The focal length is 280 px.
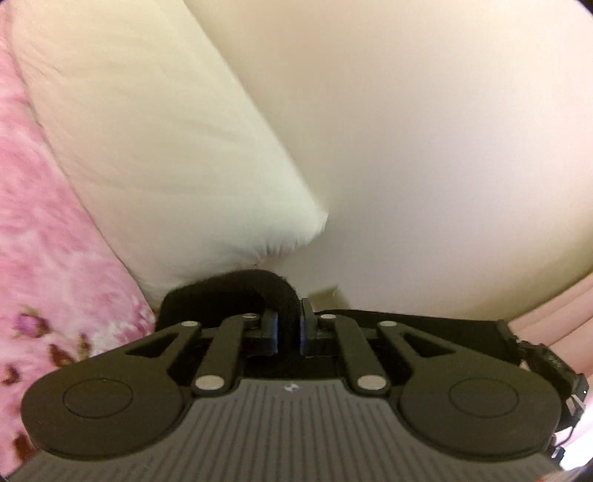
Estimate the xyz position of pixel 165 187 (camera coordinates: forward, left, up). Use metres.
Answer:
(0.337, 0.165, 0.066)

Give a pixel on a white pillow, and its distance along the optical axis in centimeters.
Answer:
[166, 148], 32.6 centimeters

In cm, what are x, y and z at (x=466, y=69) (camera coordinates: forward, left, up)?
(35.9, -32.2, 30.7)

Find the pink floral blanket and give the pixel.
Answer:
(48, 259)

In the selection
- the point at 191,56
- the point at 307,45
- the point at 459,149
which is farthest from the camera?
the point at 459,149

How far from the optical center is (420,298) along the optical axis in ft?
1.990

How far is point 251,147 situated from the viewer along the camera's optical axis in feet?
1.208

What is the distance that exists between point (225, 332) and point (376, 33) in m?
0.506

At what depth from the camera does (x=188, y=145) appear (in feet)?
1.098

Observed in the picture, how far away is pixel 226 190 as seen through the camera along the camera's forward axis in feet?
1.190

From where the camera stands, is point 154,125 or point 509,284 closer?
point 154,125

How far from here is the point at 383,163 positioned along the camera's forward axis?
48.6cm

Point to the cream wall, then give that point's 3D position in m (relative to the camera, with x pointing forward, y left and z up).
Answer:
(426,148), at (0.455, -0.254, 0.168)

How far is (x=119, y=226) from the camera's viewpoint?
33.9 centimetres

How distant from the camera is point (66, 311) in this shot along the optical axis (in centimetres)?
24.8

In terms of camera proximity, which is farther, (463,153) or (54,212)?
(463,153)

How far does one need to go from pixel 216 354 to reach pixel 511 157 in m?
0.624

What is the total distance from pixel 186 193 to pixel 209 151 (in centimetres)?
6.3

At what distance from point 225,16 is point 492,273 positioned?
31.61 inches

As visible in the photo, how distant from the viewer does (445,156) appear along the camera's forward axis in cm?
45.4
